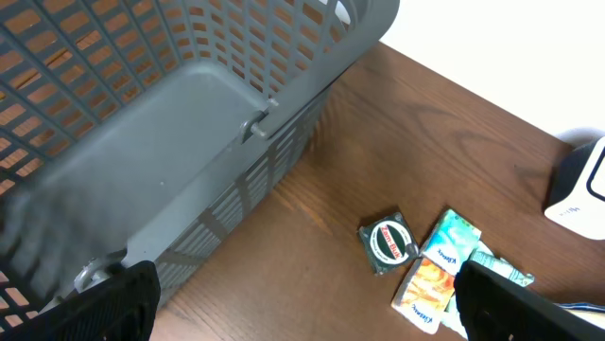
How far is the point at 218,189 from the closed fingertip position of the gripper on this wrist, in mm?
73

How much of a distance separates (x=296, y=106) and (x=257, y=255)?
28.4 centimetres

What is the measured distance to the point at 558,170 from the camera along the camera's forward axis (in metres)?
0.487

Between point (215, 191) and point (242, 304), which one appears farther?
point (242, 304)

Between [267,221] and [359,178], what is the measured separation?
0.487 feet

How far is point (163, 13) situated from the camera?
37.8 cm

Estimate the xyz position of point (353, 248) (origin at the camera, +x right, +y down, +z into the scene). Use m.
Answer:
(0.065, 0.105, 0.416)

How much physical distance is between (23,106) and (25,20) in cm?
8.4

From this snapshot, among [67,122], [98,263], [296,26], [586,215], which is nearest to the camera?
[98,263]

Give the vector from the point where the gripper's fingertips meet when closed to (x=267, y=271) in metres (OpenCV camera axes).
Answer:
(-0.047, 0.095, 0.301)

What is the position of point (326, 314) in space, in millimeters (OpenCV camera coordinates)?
(27, 180, 383)

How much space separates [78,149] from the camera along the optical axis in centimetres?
39.9

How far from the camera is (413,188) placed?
455 millimetres

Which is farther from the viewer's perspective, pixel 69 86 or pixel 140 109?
pixel 140 109

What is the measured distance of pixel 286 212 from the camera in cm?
42.7

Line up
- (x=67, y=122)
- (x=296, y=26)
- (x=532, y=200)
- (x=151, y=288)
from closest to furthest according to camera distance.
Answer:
(x=151, y=288) < (x=296, y=26) < (x=67, y=122) < (x=532, y=200)

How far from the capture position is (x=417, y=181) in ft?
1.511

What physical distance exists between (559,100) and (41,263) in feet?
2.419

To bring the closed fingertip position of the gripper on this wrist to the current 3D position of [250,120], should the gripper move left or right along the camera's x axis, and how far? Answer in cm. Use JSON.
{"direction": "left", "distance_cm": 2.7}

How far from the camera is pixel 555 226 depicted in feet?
1.482

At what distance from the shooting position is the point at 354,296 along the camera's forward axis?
1.291ft

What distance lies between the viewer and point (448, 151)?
1.590 feet

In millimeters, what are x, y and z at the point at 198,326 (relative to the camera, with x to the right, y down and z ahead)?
(-129, 186, 366)

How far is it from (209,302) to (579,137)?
61.2cm

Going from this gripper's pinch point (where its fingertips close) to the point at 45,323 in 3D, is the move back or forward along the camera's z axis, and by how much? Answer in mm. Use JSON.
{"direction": "back", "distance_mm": 33}

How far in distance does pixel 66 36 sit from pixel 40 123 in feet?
0.346
